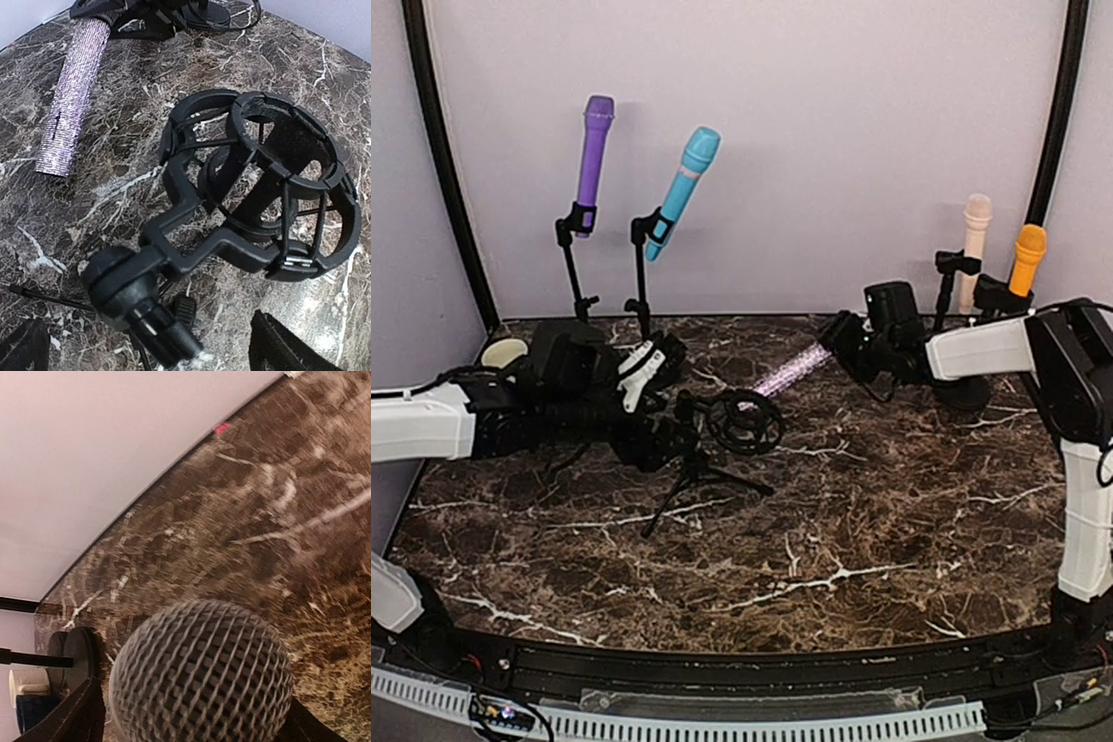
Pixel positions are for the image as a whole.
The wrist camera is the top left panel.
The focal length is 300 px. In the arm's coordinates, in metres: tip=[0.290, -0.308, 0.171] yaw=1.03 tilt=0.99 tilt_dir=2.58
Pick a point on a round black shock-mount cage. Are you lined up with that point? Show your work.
Round black shock-mount cage: at (175, 177)
Where the gripper would land if it went straight down: (149, 334)
Offset right in the image ≈ 0.009 m
Offset up in the image ≈ 0.049 m
Image right, in the arm's axes = (cos(yaw), sin(yaw)) = (cos(1.03), sin(1.03)) = (0.515, 0.857)
Image up, in the arm's axes = (-sin(yaw), cos(yaw)) = (-0.857, 0.515)
Move = offset right × image right + offset up × image up = 0.009 × (0.515, 0.857) + 0.049 × (-0.857, 0.515) = (-0.037, 0.033) m
Goal = tip + move = (0.290, -0.308) + (-0.037, 0.033) = (0.253, -0.275) m
Distance to move = √((-0.037)² + 0.033²) = 0.050 m
Lined up (within 0.02 m)? 0.050 ≥ 0.02, so no
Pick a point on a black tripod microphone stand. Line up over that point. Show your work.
Black tripod microphone stand: at (132, 290)
Where the gripper would land if it went straight down: (149, 334)
Offset right in the image ≈ -0.004 m
Offset up in the image ≈ 0.009 m
Image right, in the arm's axes = (cos(yaw), sin(yaw)) = (cos(1.03), sin(1.03)) = (0.515, 0.857)
Image up, in the arm's axes = (-sin(yaw), cos(yaw)) = (-0.857, 0.515)
Move = offset right × image right + offset up × image up = -0.004 × (0.515, 0.857) + 0.009 × (-0.857, 0.515) = (-0.010, 0.001) m
Goal = tip + move = (0.290, -0.308) + (-0.010, 0.001) = (0.280, -0.307) m
Distance to move = √((-0.010)² + 0.001²) = 0.010 m
Already lined up (within 0.02 m)? 0.010 < 0.02, so yes
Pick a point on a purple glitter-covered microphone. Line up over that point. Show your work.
Purple glitter-covered microphone: at (71, 100)
Where the gripper would land if it went straight down: (149, 334)
Offset right in the image ≈ -0.073 m
Offset up in the image ≈ 0.219 m
Image right, in the arm's axes = (cos(yaw), sin(yaw)) = (cos(1.03), sin(1.03)) = (0.515, 0.857)
Image up, in the arm's axes = (-sin(yaw), cos(yaw)) = (-0.857, 0.515)
Move = offset right × image right + offset up × image up = -0.073 × (0.515, 0.857) + 0.219 × (-0.857, 0.515) = (-0.225, 0.050) m
Goal = tip + move = (0.290, -0.308) + (-0.225, 0.050) = (0.065, -0.258) m
Distance to move = √((-0.225)² + 0.050²) = 0.230 m
Already lined up (within 0.02 m)? 0.230 ≥ 0.02, so no
